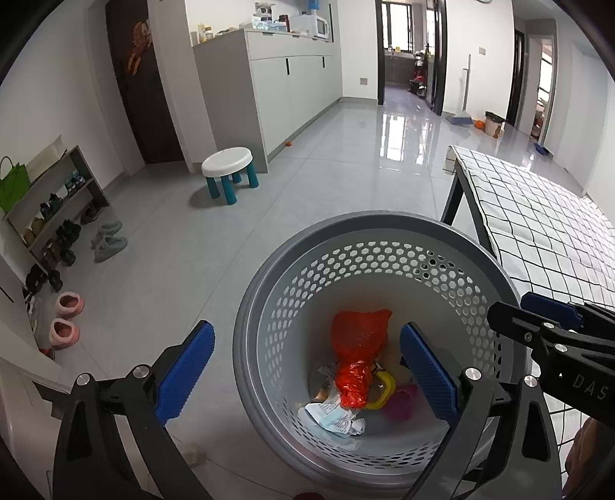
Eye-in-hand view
Depth of the round grey perforated basket located at (x=292, y=269) from the viewer (mm)?
232 mm or so.
Depth of the far-off broom located at (x=463, y=115) from the viewer (mm)?
1911 mm or so.
Depth of the glossy grey tiled floor located at (x=308, y=200) from the viewer (mm)?
1079 mm or so.
Depth of the perforated grey plastic basket located at (x=269, y=308) from the viewer (mm)?
209 mm or so.
Depth of the point at (x=382, y=171) from the viewer (mm)?
1248 mm or so.
Depth of the point at (x=449, y=88) from the viewer (mm)?
1868 mm or so.
I'd like the distance from the camera to the point at (x=214, y=313). Answer in mm.
That's 714 mm.
what is distance of the point at (x=351, y=417) to the camera
Answer in mm.
Maybe 275 mm.
